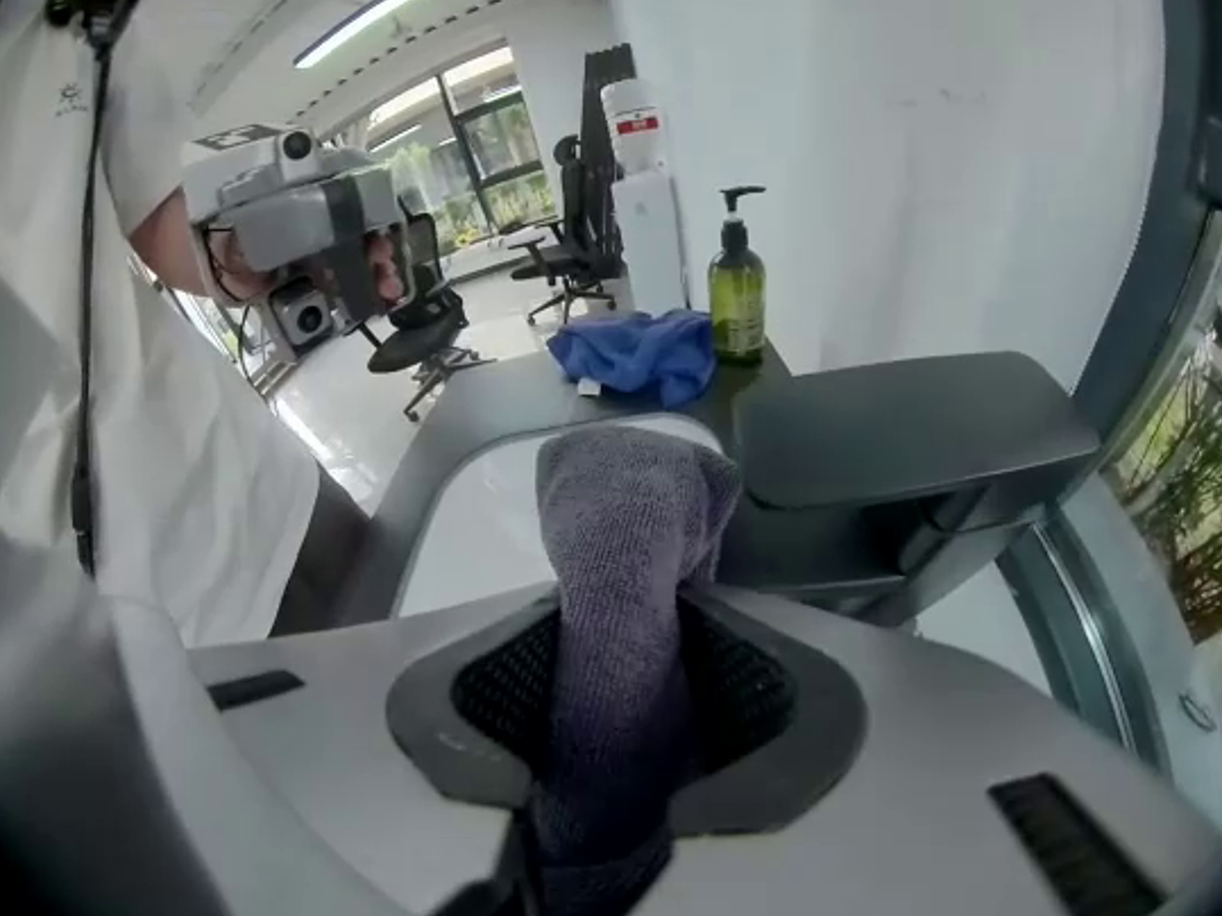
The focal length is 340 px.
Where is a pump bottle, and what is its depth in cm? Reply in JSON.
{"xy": [735, 295], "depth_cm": 32.9}
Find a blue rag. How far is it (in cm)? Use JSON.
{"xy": [633, 354], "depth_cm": 37.1}
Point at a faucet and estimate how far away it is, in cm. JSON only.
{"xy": [917, 431], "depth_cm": 6.3}
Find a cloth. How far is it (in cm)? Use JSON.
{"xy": [622, 581], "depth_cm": 8.4}
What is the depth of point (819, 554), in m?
0.102
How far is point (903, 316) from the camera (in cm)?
26.9
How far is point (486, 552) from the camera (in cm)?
29.0
